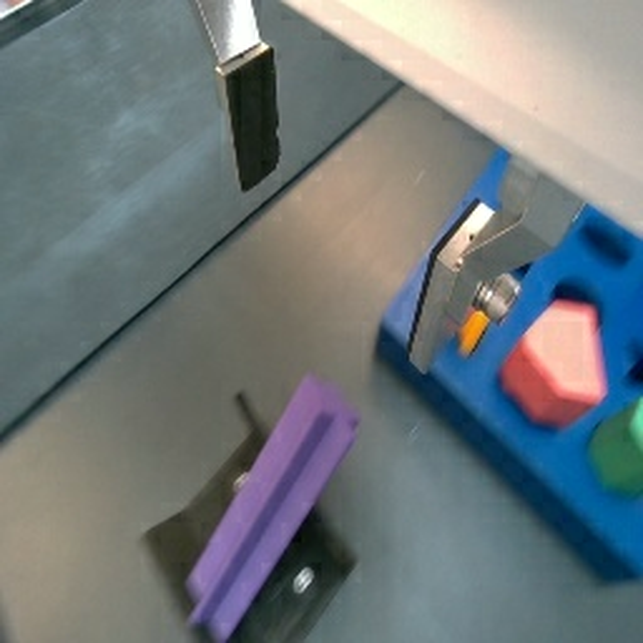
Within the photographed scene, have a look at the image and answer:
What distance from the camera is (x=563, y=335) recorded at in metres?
0.271

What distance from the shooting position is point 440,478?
0.336 m

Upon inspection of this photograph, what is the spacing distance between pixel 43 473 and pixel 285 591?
0.748 ft

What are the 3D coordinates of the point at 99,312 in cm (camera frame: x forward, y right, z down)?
(37.9, -20.9, -0.6)

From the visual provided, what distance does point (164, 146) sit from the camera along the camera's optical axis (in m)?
0.392

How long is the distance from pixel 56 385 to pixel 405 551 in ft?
1.111

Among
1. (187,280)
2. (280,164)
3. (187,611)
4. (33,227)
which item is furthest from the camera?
(280,164)

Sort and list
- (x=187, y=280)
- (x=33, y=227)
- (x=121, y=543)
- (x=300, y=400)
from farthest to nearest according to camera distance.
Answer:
(x=187, y=280) > (x=33, y=227) > (x=121, y=543) > (x=300, y=400)

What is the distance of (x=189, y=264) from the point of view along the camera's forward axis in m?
0.413

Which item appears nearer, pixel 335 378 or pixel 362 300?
pixel 335 378

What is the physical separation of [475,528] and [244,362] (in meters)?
0.230

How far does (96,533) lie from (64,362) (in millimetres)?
126

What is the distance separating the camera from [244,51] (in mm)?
135

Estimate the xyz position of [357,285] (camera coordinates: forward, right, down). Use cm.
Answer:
(40.8, 4.5, -2.8)

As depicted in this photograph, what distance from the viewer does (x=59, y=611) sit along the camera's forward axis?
30.4cm

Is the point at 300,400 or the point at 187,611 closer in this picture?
the point at 300,400

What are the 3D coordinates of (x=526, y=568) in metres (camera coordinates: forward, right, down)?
(0.308, 0.168, 0.148)

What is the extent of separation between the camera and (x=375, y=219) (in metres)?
0.439

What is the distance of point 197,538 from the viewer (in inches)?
12.35

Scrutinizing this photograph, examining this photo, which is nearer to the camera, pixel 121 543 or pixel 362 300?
pixel 121 543

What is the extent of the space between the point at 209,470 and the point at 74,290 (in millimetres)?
183

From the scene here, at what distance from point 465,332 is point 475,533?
0.124 m

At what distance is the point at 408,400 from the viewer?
362mm
